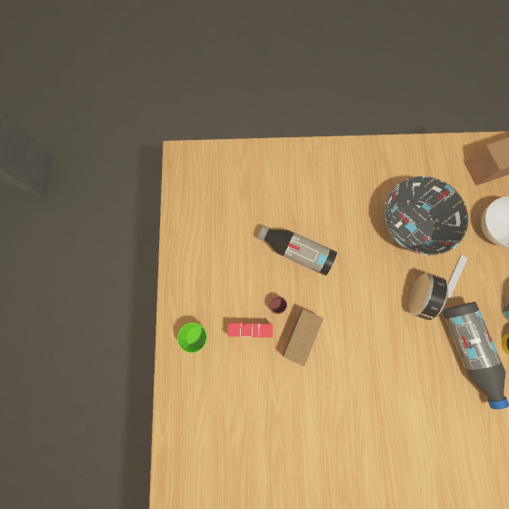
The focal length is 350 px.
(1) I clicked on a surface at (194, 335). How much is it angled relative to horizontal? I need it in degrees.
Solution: 1
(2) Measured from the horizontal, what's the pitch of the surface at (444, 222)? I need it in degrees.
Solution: 60
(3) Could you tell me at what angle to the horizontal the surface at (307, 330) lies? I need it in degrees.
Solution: 0
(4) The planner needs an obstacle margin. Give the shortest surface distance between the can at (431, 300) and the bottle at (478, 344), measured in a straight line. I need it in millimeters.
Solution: 23
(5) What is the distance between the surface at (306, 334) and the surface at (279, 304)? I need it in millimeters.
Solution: 88
